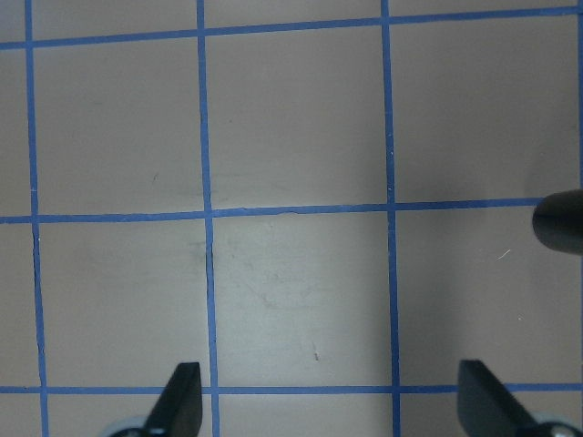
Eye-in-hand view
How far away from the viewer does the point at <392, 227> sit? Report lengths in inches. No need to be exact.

22 in

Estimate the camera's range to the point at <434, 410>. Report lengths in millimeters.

552 mm

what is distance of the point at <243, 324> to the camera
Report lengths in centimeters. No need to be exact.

57 cm

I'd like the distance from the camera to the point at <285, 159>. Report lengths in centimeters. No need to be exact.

56 cm

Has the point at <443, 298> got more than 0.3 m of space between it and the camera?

yes

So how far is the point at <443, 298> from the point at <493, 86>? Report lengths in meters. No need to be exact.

0.28 m

